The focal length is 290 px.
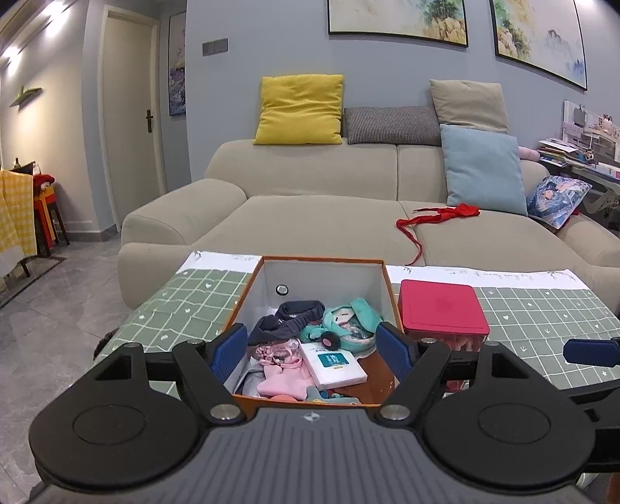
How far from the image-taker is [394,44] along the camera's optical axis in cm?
119.9

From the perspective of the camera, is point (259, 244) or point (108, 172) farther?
point (108, 172)

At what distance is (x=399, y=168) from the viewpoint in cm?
130.6

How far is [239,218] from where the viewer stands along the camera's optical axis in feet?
3.53

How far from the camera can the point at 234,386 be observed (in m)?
0.35

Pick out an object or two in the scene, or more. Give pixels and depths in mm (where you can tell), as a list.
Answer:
- teal plush doll (349, 320): 476 mm
- dark grey garment (287, 322): 441 mm
- beige sofa (322, 217): 1046 mm
- red ribbon (438, 215): 953 mm
- orange box (382, 279)
- white tissue pack (333, 365): 384 mm

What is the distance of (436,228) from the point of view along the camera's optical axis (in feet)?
3.03

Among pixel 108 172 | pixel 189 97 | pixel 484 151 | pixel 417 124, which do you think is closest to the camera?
pixel 484 151

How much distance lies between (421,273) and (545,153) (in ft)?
4.59

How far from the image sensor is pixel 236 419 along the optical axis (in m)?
0.06

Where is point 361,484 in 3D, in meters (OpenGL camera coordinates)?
(0.009, -0.040, -0.039)

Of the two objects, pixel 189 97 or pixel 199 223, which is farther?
pixel 189 97

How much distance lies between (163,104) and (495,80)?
9.645ft

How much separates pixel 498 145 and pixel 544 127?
592 millimetres

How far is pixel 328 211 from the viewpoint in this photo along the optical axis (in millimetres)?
1103

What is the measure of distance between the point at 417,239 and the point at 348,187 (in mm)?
551

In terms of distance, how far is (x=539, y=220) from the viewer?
103.6 centimetres

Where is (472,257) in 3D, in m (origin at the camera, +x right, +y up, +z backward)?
(0.473, 0.004, -0.762)
